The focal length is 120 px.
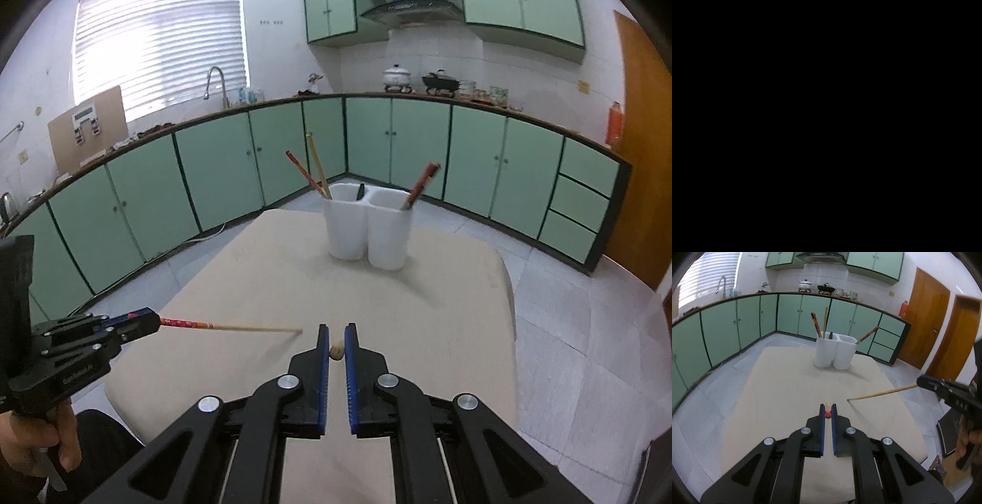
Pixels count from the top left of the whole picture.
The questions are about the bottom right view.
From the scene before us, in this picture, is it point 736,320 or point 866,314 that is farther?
point 866,314

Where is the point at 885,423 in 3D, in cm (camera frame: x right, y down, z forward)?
(17.3, 13.2, 30.8)

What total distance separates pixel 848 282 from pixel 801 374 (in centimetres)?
211.4

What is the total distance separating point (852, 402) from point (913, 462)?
0.31 meters

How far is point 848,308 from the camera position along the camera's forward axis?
4.690 ft

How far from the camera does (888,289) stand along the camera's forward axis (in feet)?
4.74

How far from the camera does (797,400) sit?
1.046 ft

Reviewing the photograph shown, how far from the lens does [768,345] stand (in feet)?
5.09

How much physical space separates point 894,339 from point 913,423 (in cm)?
153.7

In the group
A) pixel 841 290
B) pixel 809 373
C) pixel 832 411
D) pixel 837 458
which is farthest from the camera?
pixel 841 290

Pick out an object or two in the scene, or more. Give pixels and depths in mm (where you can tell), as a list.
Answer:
- beige table (788, 392): 336 mm
- red-ended chopstick (827, 414): 114 mm
- plain chopstick (881, 393)
- white holder (837, 355): 437 mm

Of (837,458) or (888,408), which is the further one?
(888,408)

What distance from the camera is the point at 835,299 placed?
1406mm

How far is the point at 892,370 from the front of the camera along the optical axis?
1693mm

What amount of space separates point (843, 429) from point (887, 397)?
38.0 cm

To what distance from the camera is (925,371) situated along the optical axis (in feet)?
6.39

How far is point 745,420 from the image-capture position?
0.23 metres

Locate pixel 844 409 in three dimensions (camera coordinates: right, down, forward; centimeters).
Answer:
(4.9, 8.5, 32.7)
